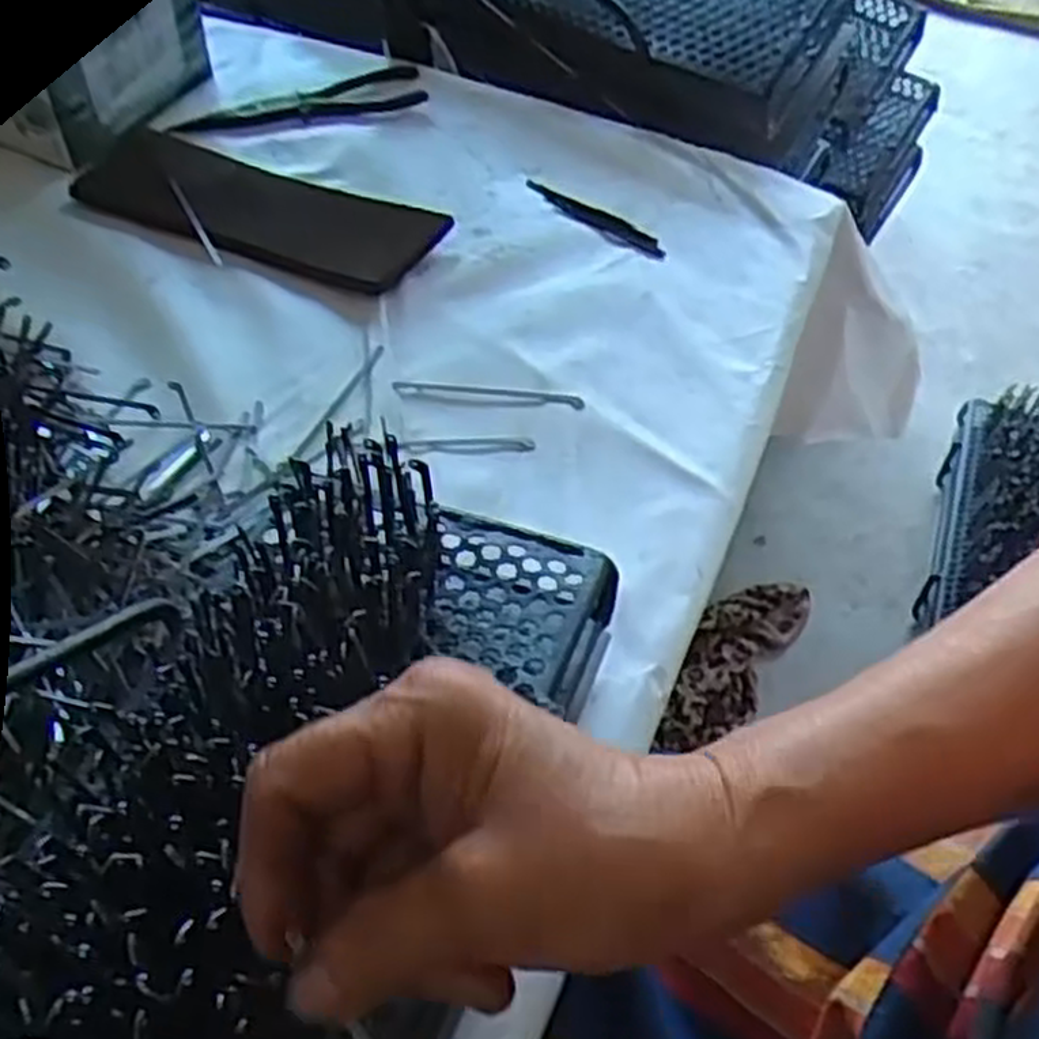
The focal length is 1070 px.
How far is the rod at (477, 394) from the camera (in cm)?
62.0
